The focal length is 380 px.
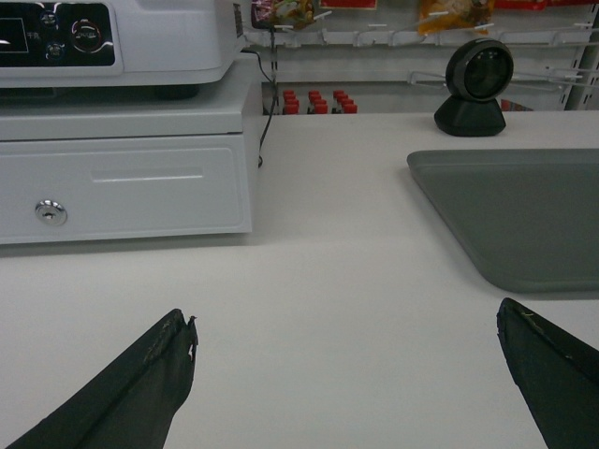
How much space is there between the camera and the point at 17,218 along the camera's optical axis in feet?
0.931

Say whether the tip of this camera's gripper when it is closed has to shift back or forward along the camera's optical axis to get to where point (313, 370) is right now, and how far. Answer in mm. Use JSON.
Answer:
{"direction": "forward", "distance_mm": 111}

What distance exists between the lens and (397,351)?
0.732 feet

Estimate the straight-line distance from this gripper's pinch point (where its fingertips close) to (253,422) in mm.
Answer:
116

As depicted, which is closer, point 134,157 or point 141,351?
point 141,351

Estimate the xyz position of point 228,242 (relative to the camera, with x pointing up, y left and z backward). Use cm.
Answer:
(-1.0, 6.5, -32.4)

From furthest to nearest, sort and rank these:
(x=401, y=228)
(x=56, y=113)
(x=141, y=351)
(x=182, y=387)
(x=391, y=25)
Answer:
(x=391, y=25)
(x=401, y=228)
(x=56, y=113)
(x=182, y=387)
(x=141, y=351)

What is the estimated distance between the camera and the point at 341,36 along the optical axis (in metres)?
1.054

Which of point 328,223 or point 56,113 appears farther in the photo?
point 328,223

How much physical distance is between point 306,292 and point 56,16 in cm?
23.6

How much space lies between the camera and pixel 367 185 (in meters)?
0.432

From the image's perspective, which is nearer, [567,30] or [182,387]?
[182,387]

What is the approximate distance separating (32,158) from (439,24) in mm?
1084

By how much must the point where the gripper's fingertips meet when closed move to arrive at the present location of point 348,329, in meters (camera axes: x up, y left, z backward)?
(-0.040, -0.019, -0.138)

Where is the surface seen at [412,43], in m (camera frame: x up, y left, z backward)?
(0.539, -0.308, -1.069)

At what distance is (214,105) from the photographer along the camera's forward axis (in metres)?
0.274

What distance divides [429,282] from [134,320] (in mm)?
207

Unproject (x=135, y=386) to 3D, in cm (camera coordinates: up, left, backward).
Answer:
(-3.0, 3.3, -7.3)

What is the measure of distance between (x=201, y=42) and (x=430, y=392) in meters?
0.255

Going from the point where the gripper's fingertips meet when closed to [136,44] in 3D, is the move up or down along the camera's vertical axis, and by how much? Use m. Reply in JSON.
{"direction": "up", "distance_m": 0.143}

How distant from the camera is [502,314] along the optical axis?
10.0 cm

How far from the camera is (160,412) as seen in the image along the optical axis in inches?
3.30

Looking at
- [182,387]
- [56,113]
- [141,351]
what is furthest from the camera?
[56,113]

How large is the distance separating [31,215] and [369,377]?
0.888 feet

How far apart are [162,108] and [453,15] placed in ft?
3.339

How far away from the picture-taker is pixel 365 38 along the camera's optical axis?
41.70 inches

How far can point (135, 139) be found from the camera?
10.32 inches
